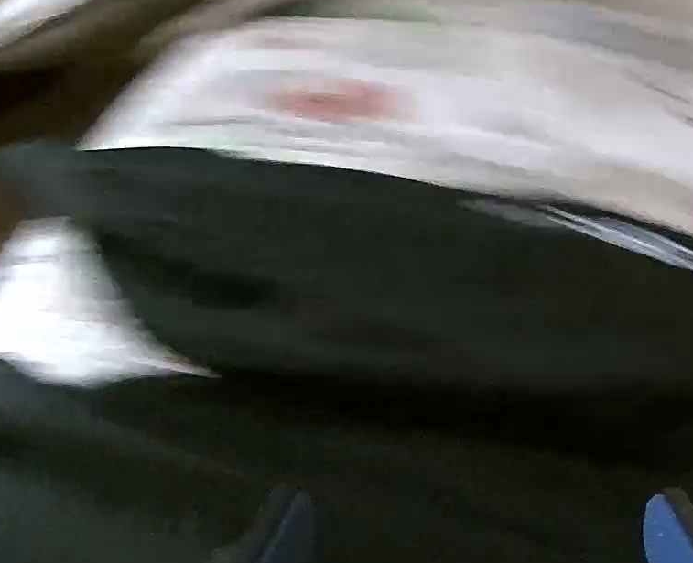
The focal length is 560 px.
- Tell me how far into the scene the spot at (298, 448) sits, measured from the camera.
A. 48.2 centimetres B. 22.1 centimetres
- B. 22.1 centimetres
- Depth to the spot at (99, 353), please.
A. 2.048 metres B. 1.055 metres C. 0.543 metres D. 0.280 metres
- D. 0.280 metres
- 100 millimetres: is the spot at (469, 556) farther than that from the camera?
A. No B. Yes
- B. Yes
